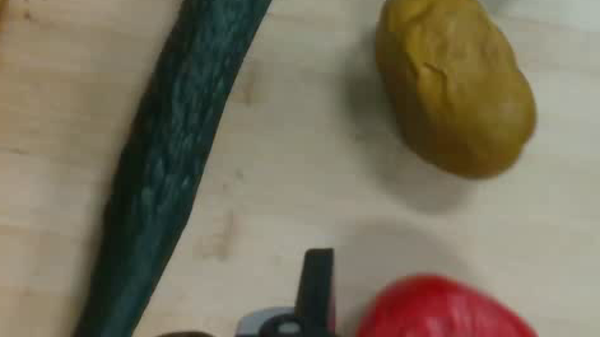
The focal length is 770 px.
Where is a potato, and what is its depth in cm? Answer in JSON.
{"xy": [461, 98], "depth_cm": 31.4}
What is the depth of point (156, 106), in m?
0.317
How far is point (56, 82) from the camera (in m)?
0.345
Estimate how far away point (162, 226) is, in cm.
30.8
